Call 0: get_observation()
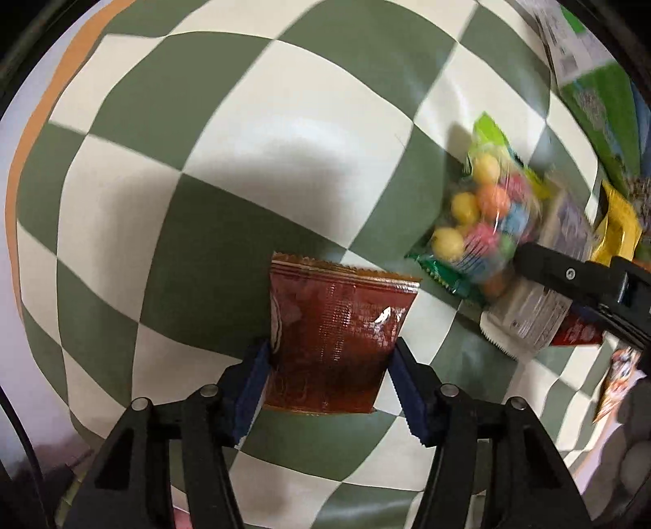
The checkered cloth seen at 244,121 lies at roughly 9 centimetres from the camera.
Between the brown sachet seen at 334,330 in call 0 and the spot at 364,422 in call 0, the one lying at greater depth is the spot at 364,422 in call 0.
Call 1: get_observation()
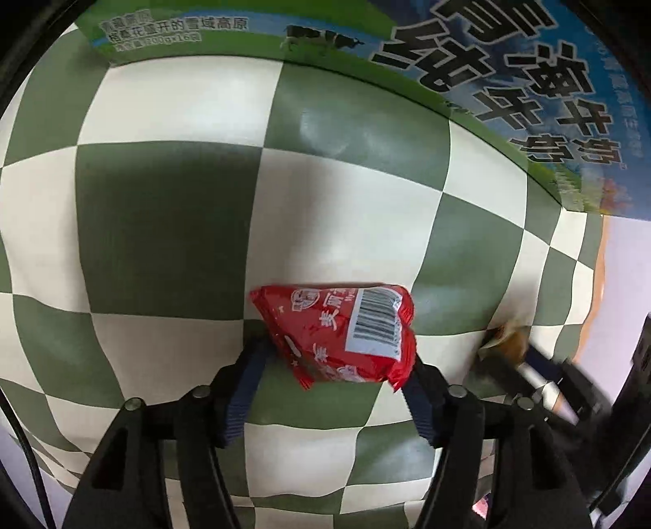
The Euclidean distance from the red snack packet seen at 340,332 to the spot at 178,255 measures 7 centimetres.
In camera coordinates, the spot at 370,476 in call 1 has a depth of 15 centimetres.
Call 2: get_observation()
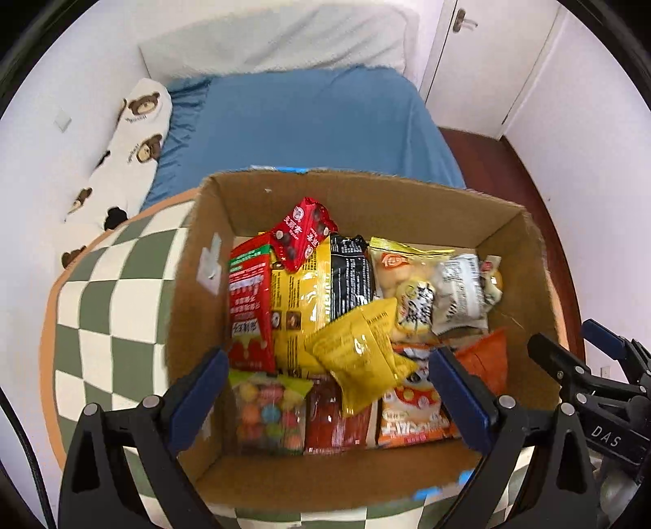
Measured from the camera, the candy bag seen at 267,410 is 19 centimetres away.
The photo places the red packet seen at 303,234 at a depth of 21 centimetres.
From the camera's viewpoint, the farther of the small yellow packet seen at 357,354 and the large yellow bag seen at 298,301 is the large yellow bag.
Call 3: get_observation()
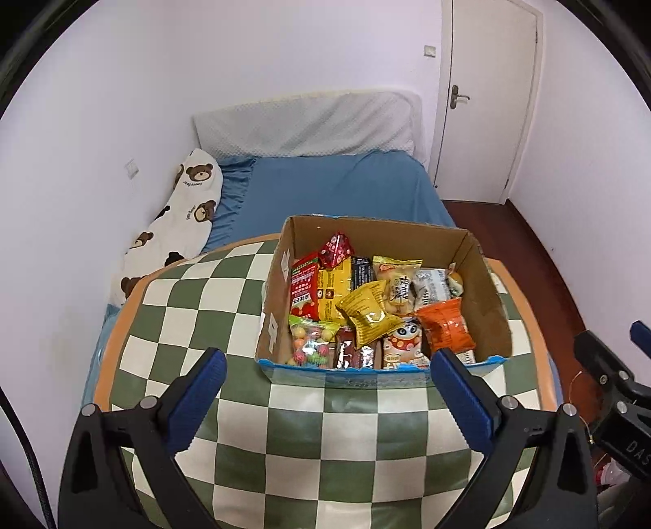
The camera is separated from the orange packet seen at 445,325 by 32 centimetres.
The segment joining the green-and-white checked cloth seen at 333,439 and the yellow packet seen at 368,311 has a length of 19 centimetres.
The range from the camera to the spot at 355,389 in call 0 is 10 centimetres.
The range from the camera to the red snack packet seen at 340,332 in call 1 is 8 centimetres.
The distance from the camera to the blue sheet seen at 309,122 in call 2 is 84 centimetres.
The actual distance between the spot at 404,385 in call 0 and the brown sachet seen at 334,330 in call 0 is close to 4 centimetres.
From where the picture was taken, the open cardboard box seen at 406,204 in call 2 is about 22 centimetres away.
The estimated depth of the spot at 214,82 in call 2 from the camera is 93 centimetres.
